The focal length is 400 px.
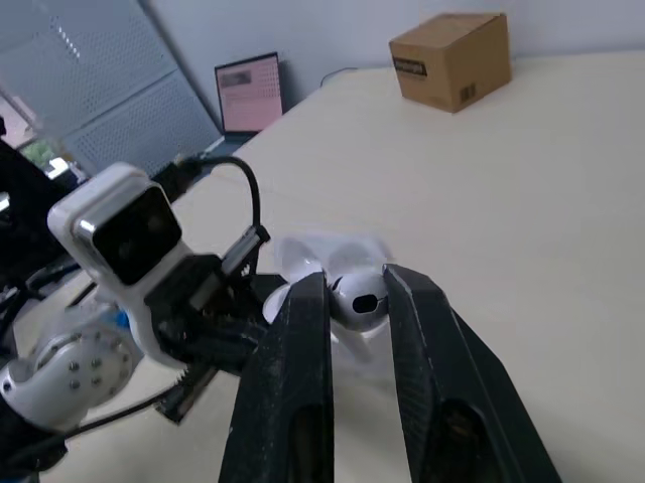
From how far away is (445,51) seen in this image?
0.50 metres

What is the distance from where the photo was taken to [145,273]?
7.84 inches

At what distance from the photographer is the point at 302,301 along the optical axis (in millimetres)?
81

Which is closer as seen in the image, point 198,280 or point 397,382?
point 397,382

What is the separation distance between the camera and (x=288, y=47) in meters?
0.96

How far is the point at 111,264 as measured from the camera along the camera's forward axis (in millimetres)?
181

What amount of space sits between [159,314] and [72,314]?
10.0cm

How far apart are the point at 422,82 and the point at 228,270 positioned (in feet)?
1.56

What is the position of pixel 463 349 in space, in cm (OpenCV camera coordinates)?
(2.4, 1.9, 6.7)

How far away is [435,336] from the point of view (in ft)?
0.23

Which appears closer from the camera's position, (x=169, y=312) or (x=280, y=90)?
(x=169, y=312)

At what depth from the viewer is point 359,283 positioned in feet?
0.32

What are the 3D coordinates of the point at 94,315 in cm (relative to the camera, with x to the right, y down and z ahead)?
(-15.1, 4.9, 25.1)

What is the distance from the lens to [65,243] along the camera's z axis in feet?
0.58

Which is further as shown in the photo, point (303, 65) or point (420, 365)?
point (303, 65)

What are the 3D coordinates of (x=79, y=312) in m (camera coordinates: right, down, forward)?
(-0.164, 0.048, 0.256)

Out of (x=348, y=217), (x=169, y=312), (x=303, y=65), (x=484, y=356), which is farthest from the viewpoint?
(x=303, y=65)

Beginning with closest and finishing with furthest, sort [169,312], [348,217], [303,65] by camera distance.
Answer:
1. [169,312]
2. [348,217]
3. [303,65]

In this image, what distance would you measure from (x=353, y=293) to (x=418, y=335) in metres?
0.03

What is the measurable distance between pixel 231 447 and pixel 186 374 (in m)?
0.17

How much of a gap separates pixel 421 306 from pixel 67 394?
0.26 meters

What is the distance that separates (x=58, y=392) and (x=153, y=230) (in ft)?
0.43

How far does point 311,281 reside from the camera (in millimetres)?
91
